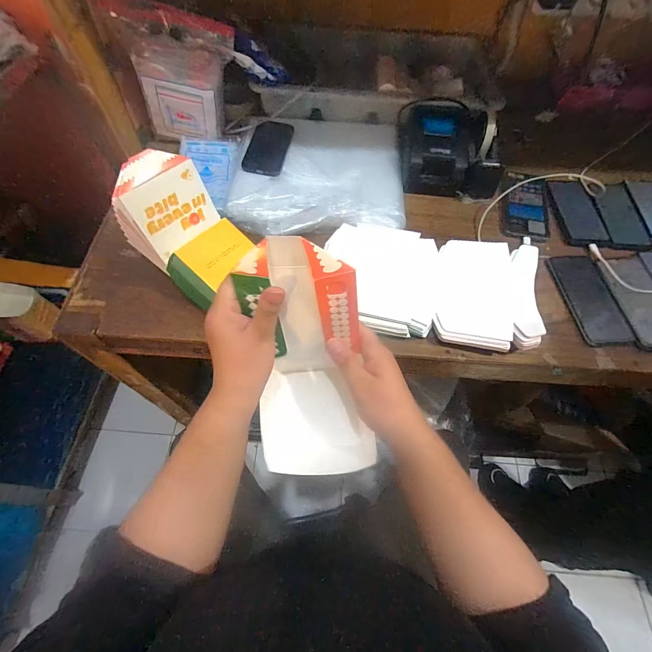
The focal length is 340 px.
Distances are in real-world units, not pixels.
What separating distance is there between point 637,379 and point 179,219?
912 millimetres

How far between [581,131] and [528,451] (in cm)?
91.9

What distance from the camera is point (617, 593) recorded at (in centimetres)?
96.1

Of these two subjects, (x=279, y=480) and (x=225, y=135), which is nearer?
(x=225, y=135)

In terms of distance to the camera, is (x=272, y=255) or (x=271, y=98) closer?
(x=272, y=255)

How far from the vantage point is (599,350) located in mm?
484

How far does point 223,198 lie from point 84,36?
0.852 feet

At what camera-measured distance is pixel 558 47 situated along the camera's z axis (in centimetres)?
67.0

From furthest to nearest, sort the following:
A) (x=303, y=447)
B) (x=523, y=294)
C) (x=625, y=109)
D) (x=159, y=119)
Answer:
1. (x=625, y=109)
2. (x=159, y=119)
3. (x=523, y=294)
4. (x=303, y=447)

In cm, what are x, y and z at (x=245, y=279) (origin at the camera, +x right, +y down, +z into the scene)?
(-6.9, -3.9, 28.8)

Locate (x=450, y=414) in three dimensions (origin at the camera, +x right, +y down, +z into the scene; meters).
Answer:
(0.327, 0.233, 0.882)

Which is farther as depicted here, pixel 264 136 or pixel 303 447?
pixel 264 136

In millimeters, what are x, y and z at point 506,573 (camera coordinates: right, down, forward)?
(159, 219, 298)

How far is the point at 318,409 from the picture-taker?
37.6 centimetres

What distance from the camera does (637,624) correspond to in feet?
2.99

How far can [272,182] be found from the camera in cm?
59.7

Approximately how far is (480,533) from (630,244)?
22.29 inches

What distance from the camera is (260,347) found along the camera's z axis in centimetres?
29.6

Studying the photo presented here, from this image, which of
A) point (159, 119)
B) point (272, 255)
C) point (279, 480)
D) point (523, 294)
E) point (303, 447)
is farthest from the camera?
point (279, 480)

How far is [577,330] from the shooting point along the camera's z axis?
0.50 m

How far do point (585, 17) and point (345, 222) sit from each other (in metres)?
0.61

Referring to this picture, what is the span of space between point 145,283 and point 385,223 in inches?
15.25

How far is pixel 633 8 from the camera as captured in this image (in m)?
0.59
